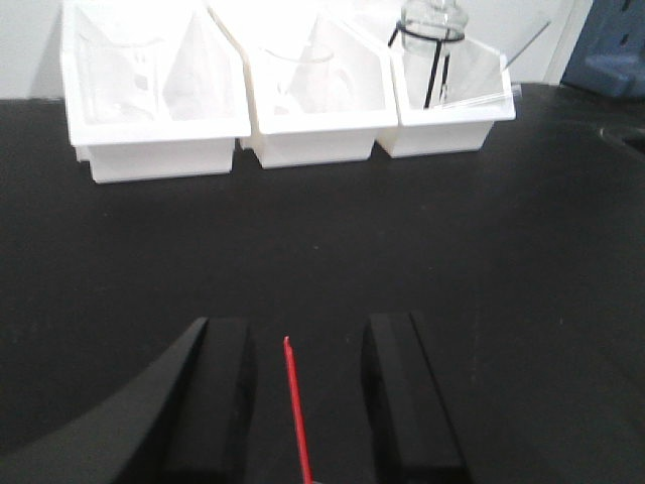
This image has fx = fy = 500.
Question: Seen from the camera, which is farther off, the spot at (187, 168) or the spot at (149, 82)?
Answer: the spot at (149, 82)

Question: From the camera's viewpoint, is the spot at (368, 247) closer in than the spot at (623, 183)?
Answer: yep

Question: What's the camera depth reading for the spot at (258, 435)? Use mm.
Answer: 282 millimetres

